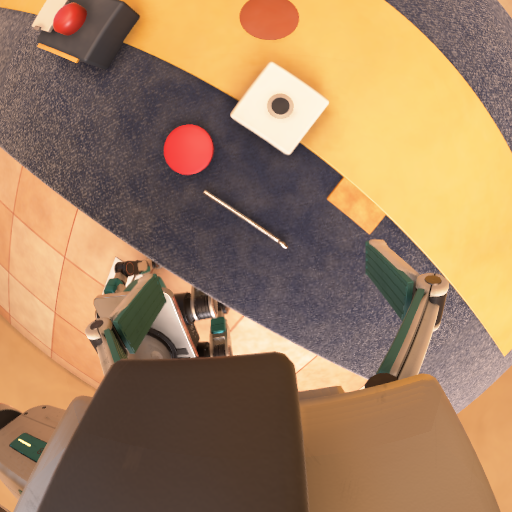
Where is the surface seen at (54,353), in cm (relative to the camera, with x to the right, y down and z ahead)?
(-178.3, 86.3, 168.8)

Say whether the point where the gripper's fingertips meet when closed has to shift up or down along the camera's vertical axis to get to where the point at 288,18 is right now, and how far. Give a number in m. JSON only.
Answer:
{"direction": "up", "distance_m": 0.327}

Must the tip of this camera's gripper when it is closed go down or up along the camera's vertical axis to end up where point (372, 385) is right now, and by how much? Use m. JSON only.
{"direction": "down", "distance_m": 0.018}

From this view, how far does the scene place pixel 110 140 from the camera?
321 mm

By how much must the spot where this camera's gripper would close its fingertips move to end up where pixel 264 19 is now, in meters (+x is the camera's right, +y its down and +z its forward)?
(0.009, -0.325, 0.069)

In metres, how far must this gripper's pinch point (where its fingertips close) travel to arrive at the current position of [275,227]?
0.207

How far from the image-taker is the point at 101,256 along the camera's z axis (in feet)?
4.184

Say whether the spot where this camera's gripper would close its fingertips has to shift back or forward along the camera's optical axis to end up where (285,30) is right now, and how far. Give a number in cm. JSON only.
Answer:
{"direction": "forward", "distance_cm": 7.5}

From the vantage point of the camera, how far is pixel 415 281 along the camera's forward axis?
0.366ft

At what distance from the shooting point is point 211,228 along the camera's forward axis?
0.374 metres

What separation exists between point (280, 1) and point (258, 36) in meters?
0.068

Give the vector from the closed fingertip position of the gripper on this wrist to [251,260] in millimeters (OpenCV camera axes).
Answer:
(-10, -5, 221)

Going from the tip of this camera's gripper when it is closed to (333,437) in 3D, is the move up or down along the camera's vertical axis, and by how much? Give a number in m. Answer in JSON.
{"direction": "down", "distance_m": 0.022}

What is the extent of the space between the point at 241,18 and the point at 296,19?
2.88 inches

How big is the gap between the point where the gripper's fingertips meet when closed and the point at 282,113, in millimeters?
210

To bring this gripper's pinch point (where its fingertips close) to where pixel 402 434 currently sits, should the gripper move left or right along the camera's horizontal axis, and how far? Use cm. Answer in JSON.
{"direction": "right", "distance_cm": 2.4}

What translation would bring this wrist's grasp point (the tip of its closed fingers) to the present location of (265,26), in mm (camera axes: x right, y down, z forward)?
(10, -314, 74)

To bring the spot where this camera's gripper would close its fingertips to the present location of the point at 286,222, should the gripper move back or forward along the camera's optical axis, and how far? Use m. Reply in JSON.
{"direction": "forward", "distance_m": 0.195}

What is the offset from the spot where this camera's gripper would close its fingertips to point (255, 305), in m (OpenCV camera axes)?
(-0.004, 0.071, 0.254)

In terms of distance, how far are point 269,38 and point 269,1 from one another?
0.211 feet
